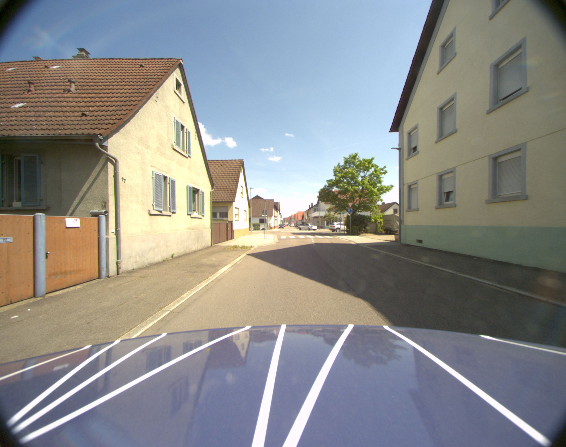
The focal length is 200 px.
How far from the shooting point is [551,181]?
5.60 meters

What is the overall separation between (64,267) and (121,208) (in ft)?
6.82

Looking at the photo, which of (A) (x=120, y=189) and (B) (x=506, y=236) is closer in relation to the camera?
(A) (x=120, y=189)

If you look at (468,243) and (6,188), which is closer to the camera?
(6,188)

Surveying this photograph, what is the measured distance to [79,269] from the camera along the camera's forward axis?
4966mm

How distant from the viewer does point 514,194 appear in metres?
6.73

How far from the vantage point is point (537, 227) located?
5.96m

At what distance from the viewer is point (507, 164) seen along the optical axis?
6921 millimetres

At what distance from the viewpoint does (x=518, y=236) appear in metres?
6.43

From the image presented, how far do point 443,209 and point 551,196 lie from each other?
4053mm

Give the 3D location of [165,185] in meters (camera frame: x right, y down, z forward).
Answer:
(-4.96, -1.67, 8.29)

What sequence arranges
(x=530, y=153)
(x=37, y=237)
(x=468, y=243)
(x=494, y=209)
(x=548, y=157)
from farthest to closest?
(x=468, y=243)
(x=494, y=209)
(x=530, y=153)
(x=548, y=157)
(x=37, y=237)

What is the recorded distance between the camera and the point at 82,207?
5516 mm

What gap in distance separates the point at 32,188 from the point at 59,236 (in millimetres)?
2444

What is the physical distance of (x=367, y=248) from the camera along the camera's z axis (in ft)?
42.0

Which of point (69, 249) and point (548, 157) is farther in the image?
point (548, 157)

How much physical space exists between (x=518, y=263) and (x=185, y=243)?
12.9 meters

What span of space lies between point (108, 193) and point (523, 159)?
41.4 ft

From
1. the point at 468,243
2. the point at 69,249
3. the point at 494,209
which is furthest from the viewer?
the point at 468,243

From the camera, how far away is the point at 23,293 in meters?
3.90

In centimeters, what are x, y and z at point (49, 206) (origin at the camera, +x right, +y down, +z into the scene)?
(-649, -54, 551)

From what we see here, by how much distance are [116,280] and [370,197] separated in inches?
1130

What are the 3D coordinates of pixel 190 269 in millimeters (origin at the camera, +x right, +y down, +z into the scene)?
(-3446, 1628, 7333)
